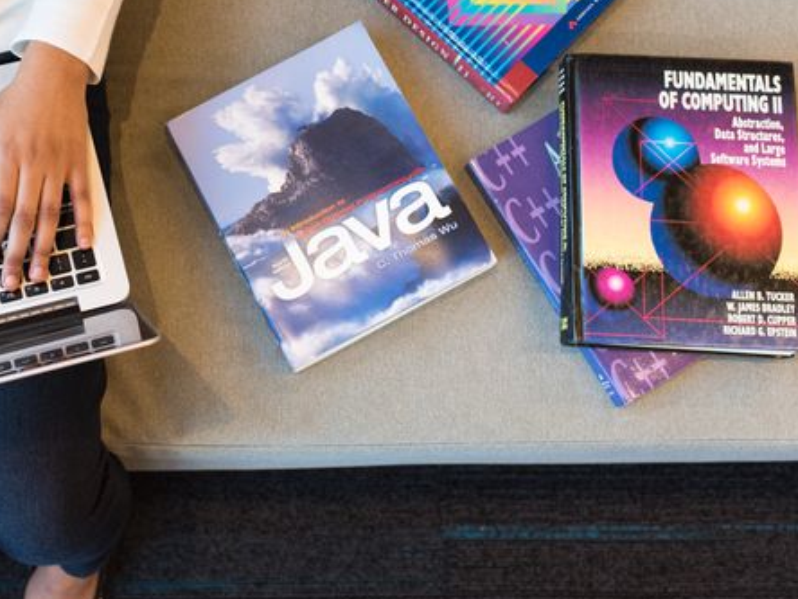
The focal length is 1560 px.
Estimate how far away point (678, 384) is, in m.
1.259
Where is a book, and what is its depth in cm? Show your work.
Position in the image: (329, 195)
Edges: (261, 72), (398, 317)
Apparent size = sqrt((398 - 261)^2 + (317 - 72)^2) = 281 px
Physical size: about 23.0 cm
Depth = focal length * physical size / apparent size = 1560 * 23.0 / 281 = 127.7 cm
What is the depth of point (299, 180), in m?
1.281
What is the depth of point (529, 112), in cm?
131.7
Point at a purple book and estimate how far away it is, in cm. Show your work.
Position in the image: (538, 245)
Edges: (498, 144), (642, 393)
Apparent size = sqrt((642 - 498)^2 + (393 - 144)^2) = 288 px
Physical size: about 23.6 cm
Depth = focal length * physical size / apparent size = 1560 * 23.6 / 288 = 127.8 cm
